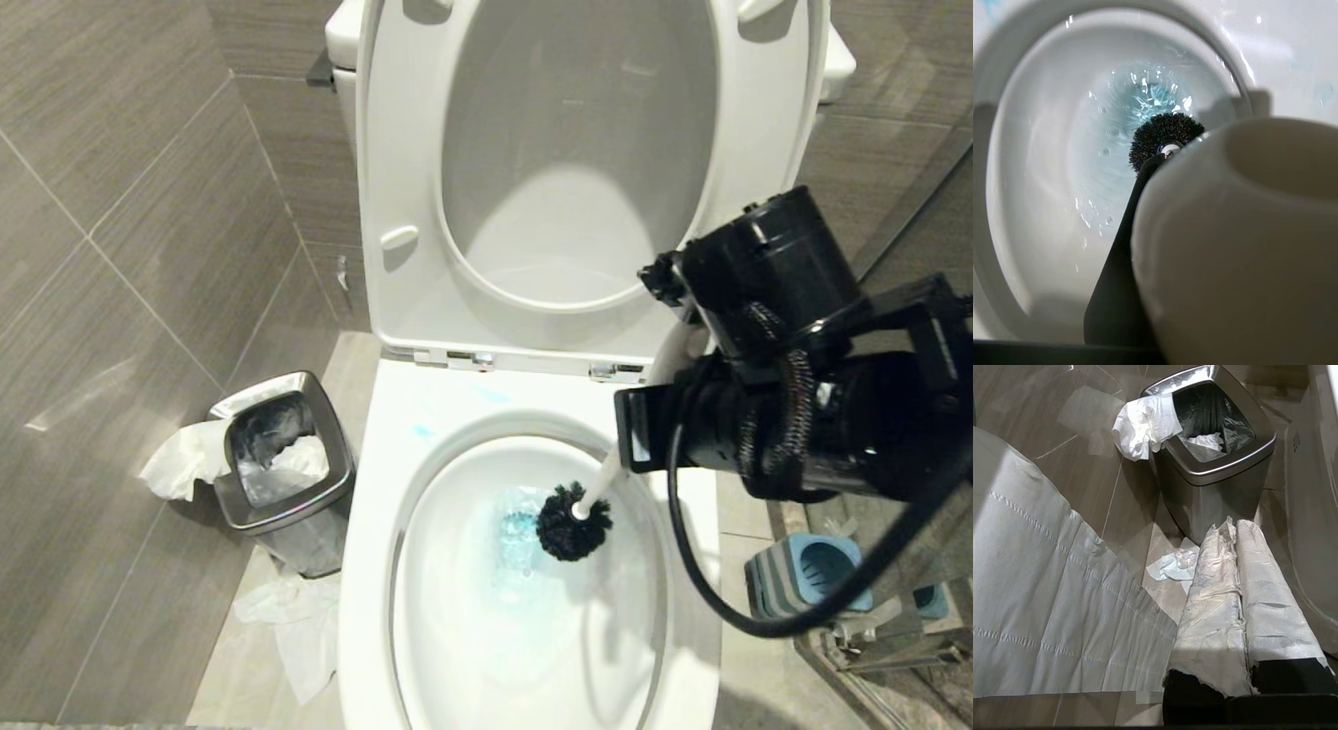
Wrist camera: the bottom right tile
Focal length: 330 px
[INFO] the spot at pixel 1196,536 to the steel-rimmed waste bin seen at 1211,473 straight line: 24.9 centimetres.
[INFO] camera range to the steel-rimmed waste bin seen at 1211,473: 51.6 centimetres.
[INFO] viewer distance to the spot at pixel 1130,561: 70.3 centimetres.
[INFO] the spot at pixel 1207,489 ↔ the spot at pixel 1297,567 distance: 30.2 centimetres.
